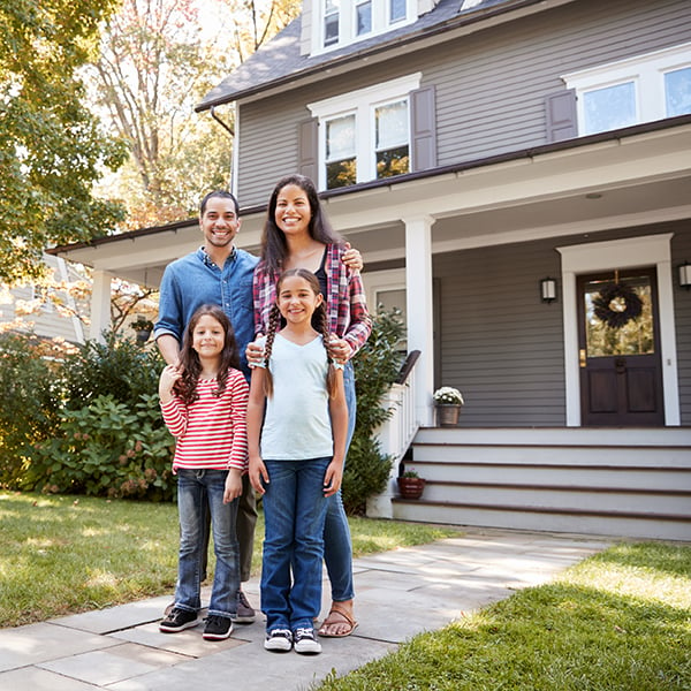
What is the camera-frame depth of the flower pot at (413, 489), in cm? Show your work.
Edge pixels: (397, 485), (425, 485)
Actual size parallel to the image plane ~ 25.9 cm
Apparent size = 425 - 397 = 28 px
Focal length ~ 680 px
Distance from the camera = focal length * actual size / apparent size = 680 * 25.9 / 28 = 629.0 cm
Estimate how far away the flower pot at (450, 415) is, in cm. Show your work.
Edge pixels: (436, 415), (460, 415)
Actual size parallel to the image plane ~ 26.3 cm
Apparent size = 460 - 436 = 24 px
Distance from the camera = focal length * actual size / apparent size = 680 * 26.3 / 24 = 745.2 cm
